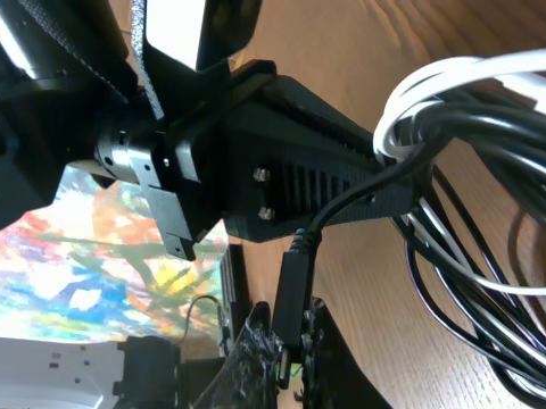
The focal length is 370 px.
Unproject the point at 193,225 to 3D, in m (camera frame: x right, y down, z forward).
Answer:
(-0.034, 0.009, 0.160)

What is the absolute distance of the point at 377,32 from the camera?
1.022 feet

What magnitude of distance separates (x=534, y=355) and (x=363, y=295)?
0.139 m

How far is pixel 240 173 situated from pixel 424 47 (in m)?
0.184

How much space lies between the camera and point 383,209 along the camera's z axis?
0.481ft

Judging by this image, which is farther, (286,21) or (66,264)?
(66,264)

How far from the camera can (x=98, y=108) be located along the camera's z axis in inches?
7.25

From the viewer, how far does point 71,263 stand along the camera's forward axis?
3.798ft

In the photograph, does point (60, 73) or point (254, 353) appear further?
point (60, 73)

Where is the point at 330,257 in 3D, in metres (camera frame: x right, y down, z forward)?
(0.053, 0.049, 0.338)

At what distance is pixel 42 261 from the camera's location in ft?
3.719

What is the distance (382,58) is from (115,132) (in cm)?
22.4

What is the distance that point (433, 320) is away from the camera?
0.719 feet

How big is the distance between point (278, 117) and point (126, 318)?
1497 millimetres

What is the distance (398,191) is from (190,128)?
0.084 meters

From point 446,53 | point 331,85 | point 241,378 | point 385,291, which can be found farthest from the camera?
point 331,85

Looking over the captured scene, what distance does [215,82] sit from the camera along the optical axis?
0.510ft

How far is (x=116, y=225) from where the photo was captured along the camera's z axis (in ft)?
3.512

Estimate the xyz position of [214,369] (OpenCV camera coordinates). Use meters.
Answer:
(-0.074, 0.209, 0.467)

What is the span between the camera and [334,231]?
1.108ft

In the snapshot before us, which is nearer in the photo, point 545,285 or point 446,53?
point 545,285

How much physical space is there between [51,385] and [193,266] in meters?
0.925

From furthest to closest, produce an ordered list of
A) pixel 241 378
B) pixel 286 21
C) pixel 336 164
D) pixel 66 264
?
1. pixel 66 264
2. pixel 286 21
3. pixel 336 164
4. pixel 241 378
